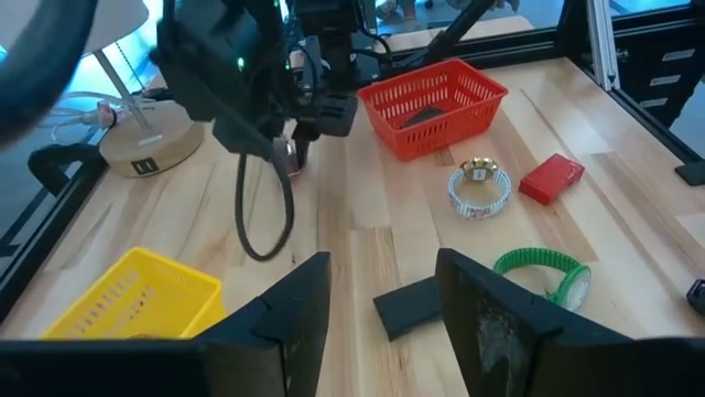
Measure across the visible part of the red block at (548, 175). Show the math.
Actual size ≈ 3.5 cm
Edge pixels: (540, 166), (562, 191)
Size in the image = sqrt((562 - 540)^2 + (191 - 166)^2) = 33 px
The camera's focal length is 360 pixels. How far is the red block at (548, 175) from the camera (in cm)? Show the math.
Depth = focal length * actual size / size in the image = 360 * 3.5 / 33 = 38.2 cm
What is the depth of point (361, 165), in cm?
44.9
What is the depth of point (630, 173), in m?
0.378
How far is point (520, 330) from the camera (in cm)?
6.3
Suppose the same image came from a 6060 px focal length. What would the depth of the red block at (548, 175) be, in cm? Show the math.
Depth = focal length * actual size / size in the image = 6060 * 3.5 / 33 = 642.7 cm
